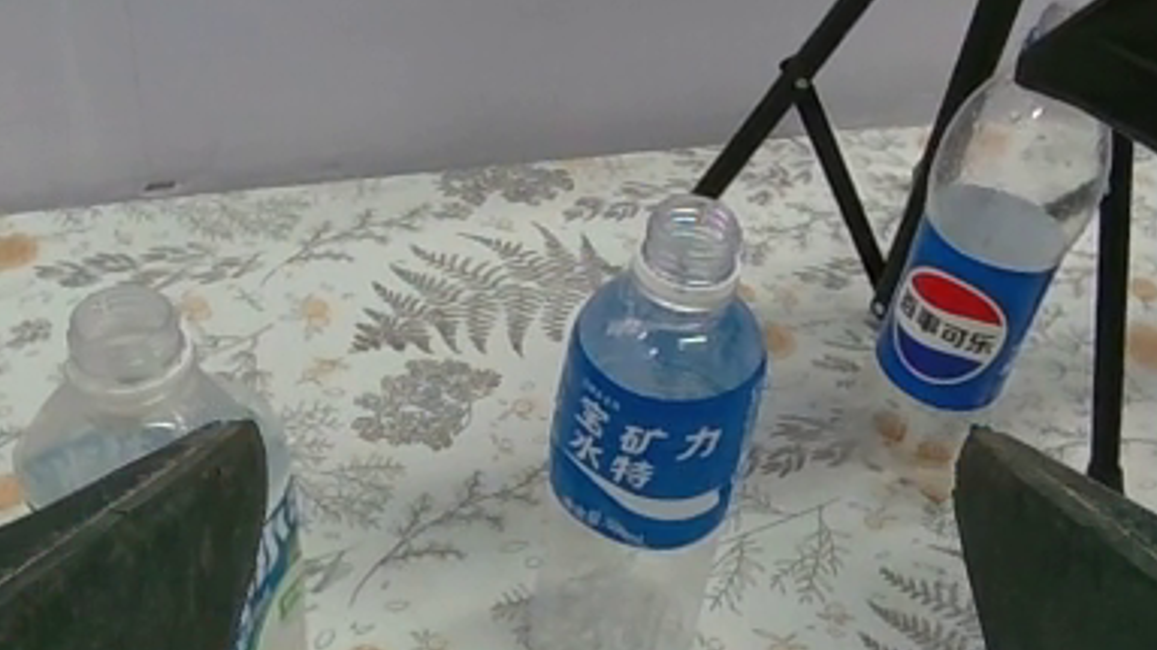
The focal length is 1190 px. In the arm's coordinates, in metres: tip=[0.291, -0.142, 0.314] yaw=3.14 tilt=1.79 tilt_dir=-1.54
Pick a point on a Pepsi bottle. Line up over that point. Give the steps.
Pepsi bottle: pixel (1019, 179)
Where the gripper would land: below the image
Error right in the image ≈ 0.161 m
Error up in the image ≈ 0.267 m
Image right, in the arm's axes = (cos(yaw), sin(yaw)) = (cos(3.14), sin(3.14)) = (-1.000, 0.002)
Image up, in the arm's axes = (-sin(yaw), cos(yaw)) = (-0.002, -1.000)
Move = error right × image right + error up × image up = 0.161 × (-1.000, 0.002) + 0.267 × (-0.002, -1.000) = (-0.162, -0.267) m
Goal = tip + move = (0.291, -0.142) + (-0.162, -0.267) = (0.129, -0.409) m
Length of the move = √((-0.162)² + (-0.267)²) = 0.312 m
Lined up to begin with (within 0.02 m)? 0.312 ≥ 0.02, so no
